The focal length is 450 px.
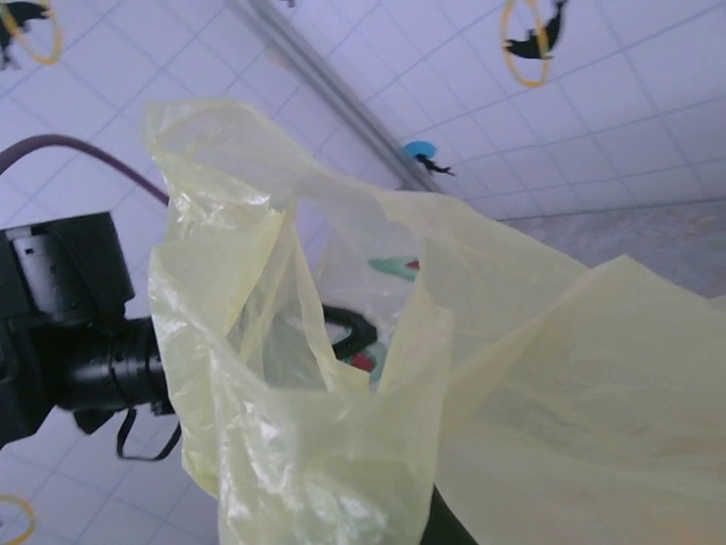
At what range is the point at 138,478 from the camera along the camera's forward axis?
626mm

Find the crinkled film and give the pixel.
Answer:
(340, 375)

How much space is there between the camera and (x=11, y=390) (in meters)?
0.231

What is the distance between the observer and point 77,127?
1.899 ft

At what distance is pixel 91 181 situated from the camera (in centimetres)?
58.8

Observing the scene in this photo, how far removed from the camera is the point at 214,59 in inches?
25.67

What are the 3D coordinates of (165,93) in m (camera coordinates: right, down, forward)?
(-0.287, -0.254, 0.624)

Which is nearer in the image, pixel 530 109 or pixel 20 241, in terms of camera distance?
pixel 20 241

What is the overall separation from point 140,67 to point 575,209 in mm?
642

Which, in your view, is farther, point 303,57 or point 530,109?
point 303,57

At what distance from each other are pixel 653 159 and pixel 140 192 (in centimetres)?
64.9

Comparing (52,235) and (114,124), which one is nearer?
(52,235)

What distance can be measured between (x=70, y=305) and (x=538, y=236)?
57.1 centimetres

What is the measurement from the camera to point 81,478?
59.4 cm

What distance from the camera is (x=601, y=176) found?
1.813ft

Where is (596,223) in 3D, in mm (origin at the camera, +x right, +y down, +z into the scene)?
(294, -64, 568)

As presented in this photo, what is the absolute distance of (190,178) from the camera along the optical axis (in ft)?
0.880

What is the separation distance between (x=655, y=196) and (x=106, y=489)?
813 mm
